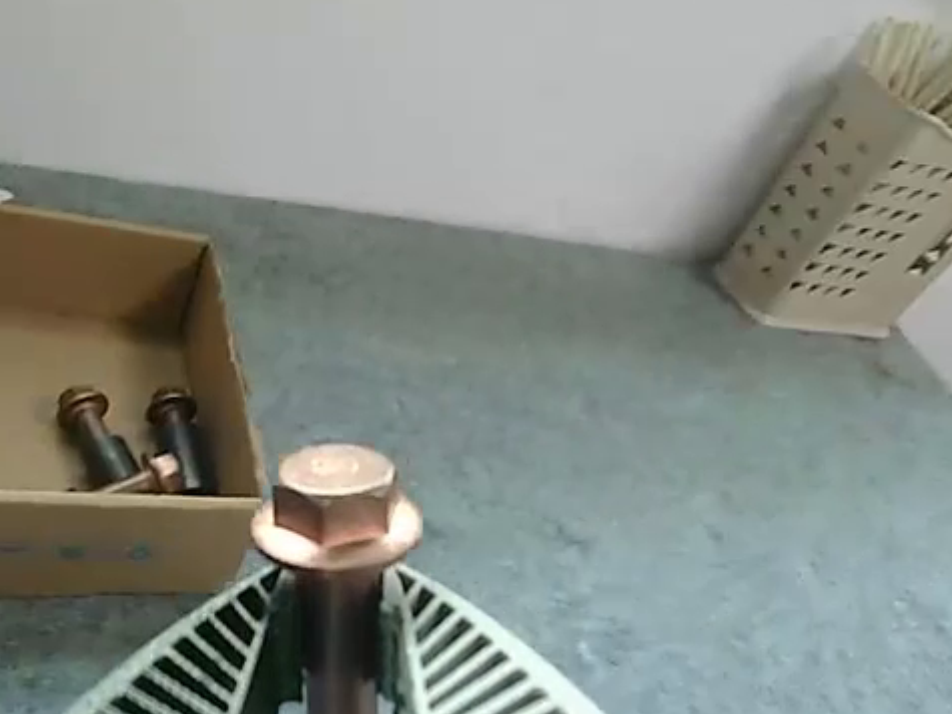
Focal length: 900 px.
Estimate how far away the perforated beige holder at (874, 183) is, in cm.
57.0
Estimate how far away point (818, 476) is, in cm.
54.8
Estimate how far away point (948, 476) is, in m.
0.607
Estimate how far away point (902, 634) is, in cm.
46.6
